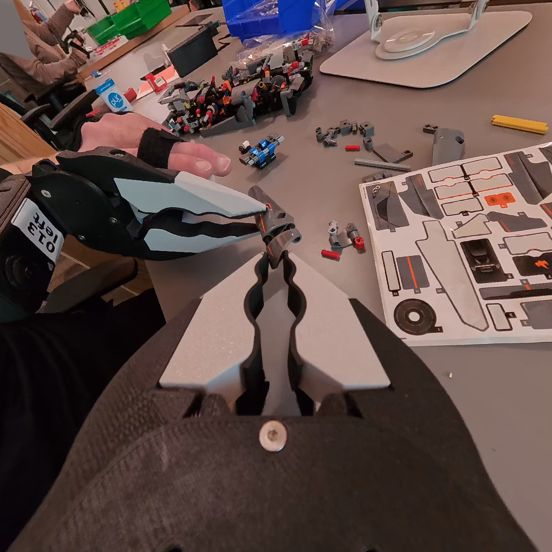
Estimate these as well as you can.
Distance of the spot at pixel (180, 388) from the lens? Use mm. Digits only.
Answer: 63
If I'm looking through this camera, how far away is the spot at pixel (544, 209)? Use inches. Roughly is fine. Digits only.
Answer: 6
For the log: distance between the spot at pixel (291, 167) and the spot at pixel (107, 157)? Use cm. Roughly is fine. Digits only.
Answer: 19
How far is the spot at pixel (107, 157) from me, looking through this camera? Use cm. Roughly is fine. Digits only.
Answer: 14
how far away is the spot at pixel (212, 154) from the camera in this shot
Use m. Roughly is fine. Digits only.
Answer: 0.18
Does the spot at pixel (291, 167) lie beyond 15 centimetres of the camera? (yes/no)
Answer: yes
